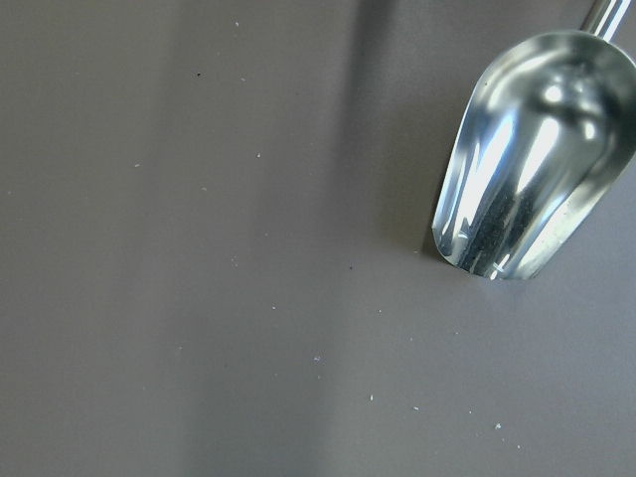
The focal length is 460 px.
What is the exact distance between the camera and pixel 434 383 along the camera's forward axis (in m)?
0.297

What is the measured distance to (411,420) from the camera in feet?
0.972

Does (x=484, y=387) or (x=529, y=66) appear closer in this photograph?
(x=529, y=66)

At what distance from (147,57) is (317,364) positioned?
0.795 ft

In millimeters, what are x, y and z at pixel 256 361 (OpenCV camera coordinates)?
(-41, 83, 304)

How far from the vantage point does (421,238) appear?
0.303 m

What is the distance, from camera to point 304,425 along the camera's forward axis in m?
0.300

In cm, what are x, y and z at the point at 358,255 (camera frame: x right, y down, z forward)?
(2.7, 1.3, 30.5)

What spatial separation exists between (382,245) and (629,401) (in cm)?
18.5

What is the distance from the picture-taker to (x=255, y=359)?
305 millimetres

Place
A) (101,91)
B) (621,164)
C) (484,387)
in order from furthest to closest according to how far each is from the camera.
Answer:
(101,91) → (484,387) → (621,164)

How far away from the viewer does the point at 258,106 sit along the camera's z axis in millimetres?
315

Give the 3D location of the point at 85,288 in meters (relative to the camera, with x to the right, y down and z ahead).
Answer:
(-0.159, 0.036, 0.314)

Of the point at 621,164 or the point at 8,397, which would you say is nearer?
the point at 621,164

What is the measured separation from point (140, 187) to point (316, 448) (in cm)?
21.1

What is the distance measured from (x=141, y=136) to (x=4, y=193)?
106 mm

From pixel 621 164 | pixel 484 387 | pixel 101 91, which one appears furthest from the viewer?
pixel 101 91

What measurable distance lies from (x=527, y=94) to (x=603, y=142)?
5.2cm

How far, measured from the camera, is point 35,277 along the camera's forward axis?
0.316 meters

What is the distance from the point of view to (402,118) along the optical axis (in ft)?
1.012

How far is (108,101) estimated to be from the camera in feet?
1.053

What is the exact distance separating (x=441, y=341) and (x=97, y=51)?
0.310 m

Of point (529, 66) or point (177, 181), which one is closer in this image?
point (529, 66)
